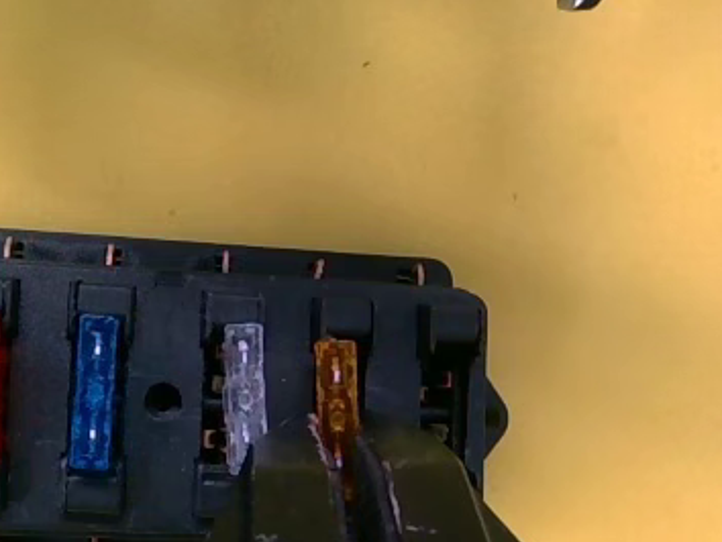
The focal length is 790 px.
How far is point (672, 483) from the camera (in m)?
0.142
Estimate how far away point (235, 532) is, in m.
0.076
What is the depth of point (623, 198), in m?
0.145
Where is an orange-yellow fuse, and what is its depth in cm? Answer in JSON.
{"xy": [337, 355], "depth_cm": 10.3}
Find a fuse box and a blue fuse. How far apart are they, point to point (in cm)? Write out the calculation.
Fuse box: at (7, 400), depth ≈ 10.2 cm
Blue fuse: at (96, 331), depth ≈ 10.1 cm
Gap across the image ≈ 1.5 cm
Depth gap = 10.2 − 10.1 = 0.1 cm
Distance = √(gap across the image² + depth gap²) = √(1.5² + 0.1²) = 1.5 cm
